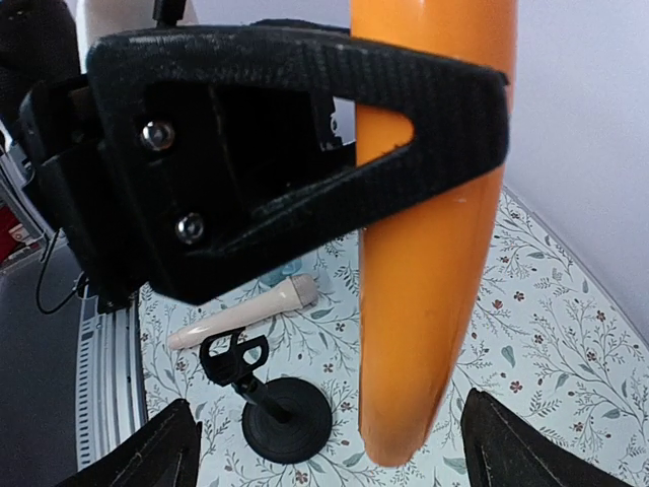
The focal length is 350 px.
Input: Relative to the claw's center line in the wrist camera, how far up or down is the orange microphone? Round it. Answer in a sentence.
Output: Offset is 0.06 m up.
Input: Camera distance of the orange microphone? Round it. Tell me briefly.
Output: 0.06 m, roughly.
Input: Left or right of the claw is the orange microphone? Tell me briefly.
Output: Looks like right.
